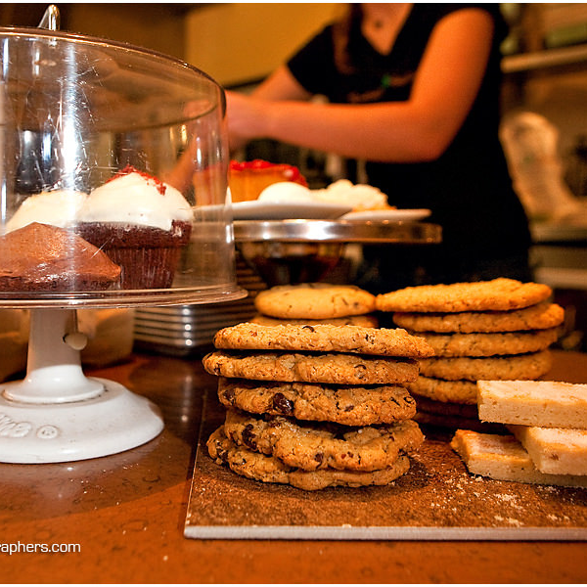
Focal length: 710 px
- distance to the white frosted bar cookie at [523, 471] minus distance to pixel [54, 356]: -8.7 centimetres
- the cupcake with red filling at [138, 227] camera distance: 45.5 centimetres
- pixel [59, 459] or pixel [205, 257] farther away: pixel [205, 257]
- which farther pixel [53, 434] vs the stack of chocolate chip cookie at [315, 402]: pixel [53, 434]
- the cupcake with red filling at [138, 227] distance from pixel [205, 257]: 7.8 centimetres
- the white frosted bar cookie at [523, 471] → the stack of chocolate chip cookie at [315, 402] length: 12.6 centimetres
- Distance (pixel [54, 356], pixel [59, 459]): 8.0 centimetres
